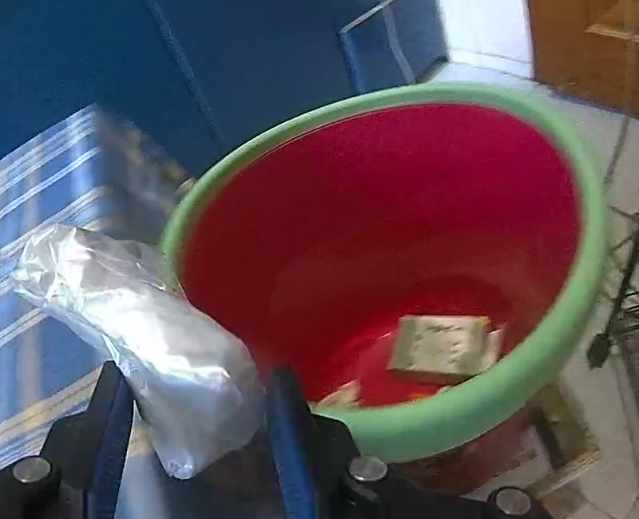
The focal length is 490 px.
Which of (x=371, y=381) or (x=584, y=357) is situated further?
(x=584, y=357)

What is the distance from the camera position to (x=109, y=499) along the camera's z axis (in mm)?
76

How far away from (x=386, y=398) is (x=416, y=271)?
116 mm

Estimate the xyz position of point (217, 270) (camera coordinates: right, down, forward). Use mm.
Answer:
(-64, 7, 306)

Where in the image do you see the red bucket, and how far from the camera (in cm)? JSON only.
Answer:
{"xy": [430, 426], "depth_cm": 17.3}

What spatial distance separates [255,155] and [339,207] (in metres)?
0.080

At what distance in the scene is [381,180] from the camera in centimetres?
36.6

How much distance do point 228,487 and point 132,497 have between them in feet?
0.211

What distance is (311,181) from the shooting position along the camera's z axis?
0.357m

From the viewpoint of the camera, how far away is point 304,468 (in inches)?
3.20

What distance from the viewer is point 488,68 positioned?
1.253 metres

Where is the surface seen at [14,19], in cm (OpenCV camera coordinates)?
(-42.2, -35.7, 54.9)

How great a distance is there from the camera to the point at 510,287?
0.375 metres

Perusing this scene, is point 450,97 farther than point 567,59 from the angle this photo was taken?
No

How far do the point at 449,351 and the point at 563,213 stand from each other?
20.4 cm

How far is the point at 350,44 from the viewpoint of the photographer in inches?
41.21

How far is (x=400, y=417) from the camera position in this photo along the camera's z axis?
0.175 metres

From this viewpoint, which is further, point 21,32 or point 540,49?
point 540,49
